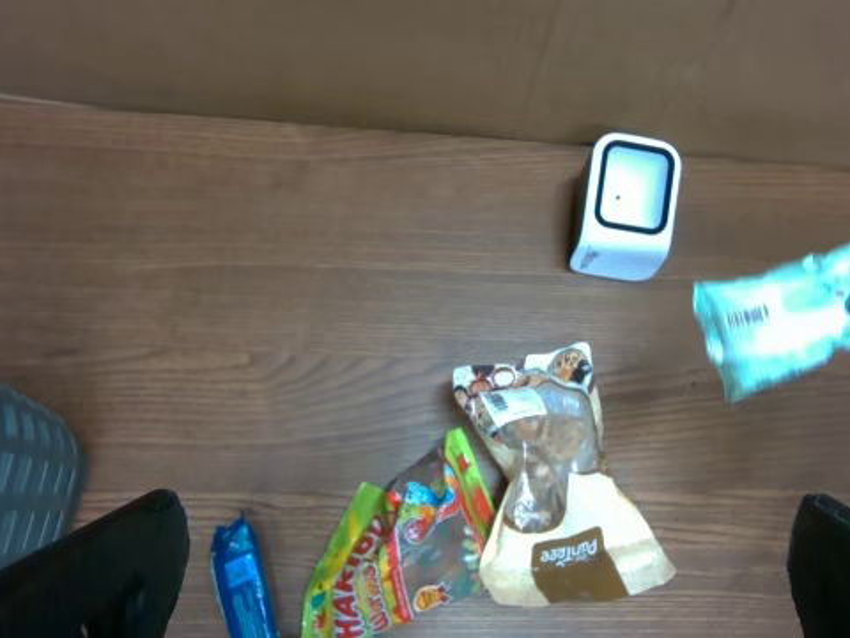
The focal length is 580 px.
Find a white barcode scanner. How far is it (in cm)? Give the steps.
Location: (627, 202)
Opposite edges: (616, 279), (636, 137)
Apparent size = √((636 − 616)² + (279 − 137)²) = 143 px
Real size ≈ 13.9 cm
Depth = focal length × real size ÷ apparent size = 580 × 13.9 ÷ 143 = 56.4 cm
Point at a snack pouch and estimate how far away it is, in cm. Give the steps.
Location: (572, 548)
Opposite edges: (533, 354), (582, 597)
Apparent size = √((582 − 533)² + (597 − 354)²) = 248 px
Real size ≈ 20.9 cm
Depth = focal length × real size ÷ apparent size = 580 × 20.9 ÷ 248 = 48.9 cm
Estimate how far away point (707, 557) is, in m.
0.525
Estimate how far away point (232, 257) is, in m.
0.551
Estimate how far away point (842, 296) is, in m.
0.350
